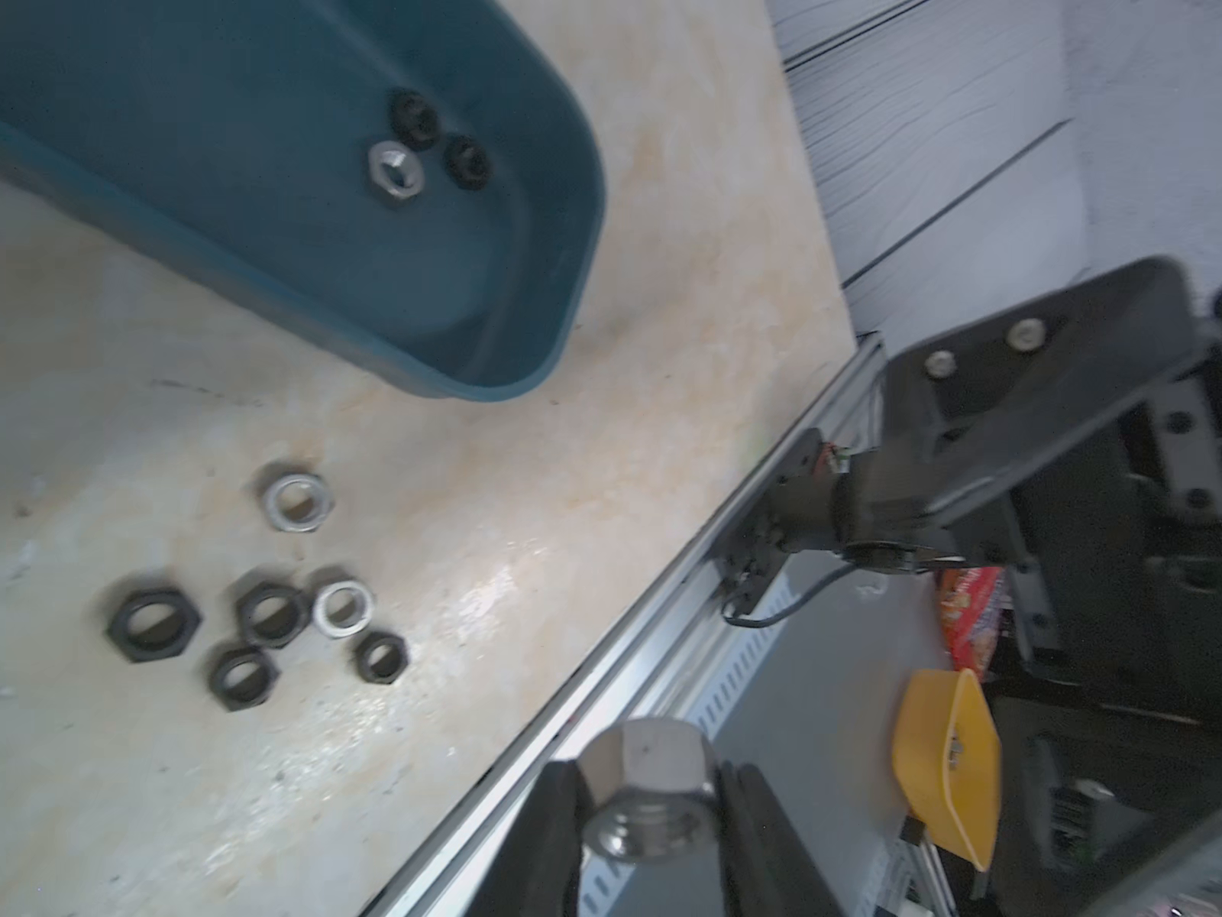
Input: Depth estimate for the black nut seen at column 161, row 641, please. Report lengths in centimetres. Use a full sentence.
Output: From the viewpoint of this photo, the black nut seen at column 161, row 641 is 19.0 centimetres away.
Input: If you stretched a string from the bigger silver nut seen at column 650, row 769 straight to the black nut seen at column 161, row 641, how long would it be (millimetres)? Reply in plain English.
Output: Straight-line distance, the bigger silver nut seen at column 650, row 769 to the black nut seen at column 161, row 641: 209 millimetres.
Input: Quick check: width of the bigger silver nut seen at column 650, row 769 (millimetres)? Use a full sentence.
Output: The bigger silver nut seen at column 650, row 769 measures 20 millimetres across.
